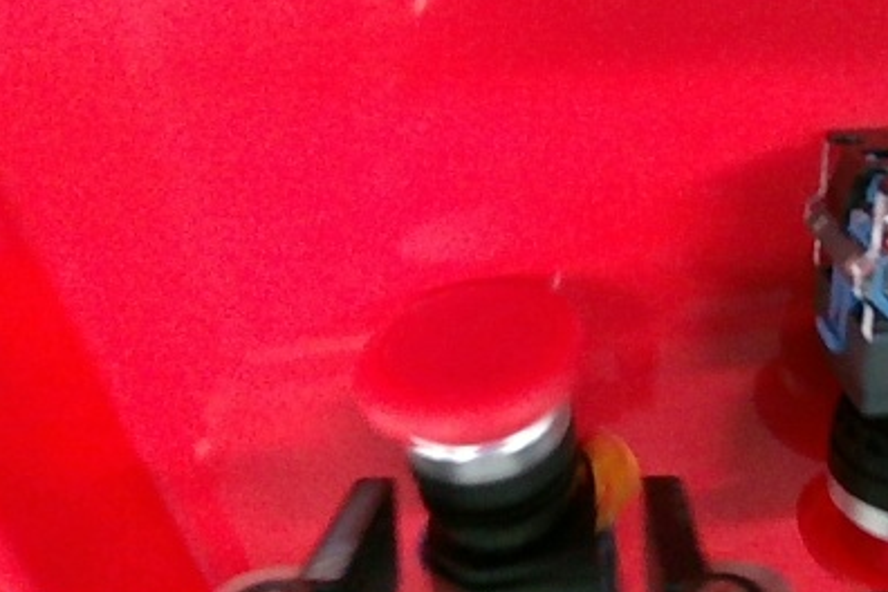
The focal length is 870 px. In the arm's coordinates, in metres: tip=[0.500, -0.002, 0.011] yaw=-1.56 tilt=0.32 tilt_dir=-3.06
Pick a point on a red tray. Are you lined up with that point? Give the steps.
Red tray: pixel (187, 135)
Where the gripper would land: (519, 562)
Gap right in the picture ≈ -0.053 m
Gap up in the picture ≈ 0.081 m
Picture right, in the arm's axes = (cos(yaw), sin(yaw)) = (cos(-1.56), sin(-1.56)) = (0.011, -1.000)
Picture up, in the arm's axes = (-sin(yaw), cos(yaw)) = (1.000, 0.011)
Move = gap right × picture right + gap up × picture up = -0.053 × (0.011, -1.000) + 0.081 × (1.000, 0.011) = (0.080, 0.054) m
Goal = tip + move = (0.500, -0.002) + (0.080, 0.054) = (0.580, 0.052) m
Length of the move = √(0.080² + 0.054²) = 0.097 m
Lined up (within 0.02 m)? 0.097 ≥ 0.02, so no
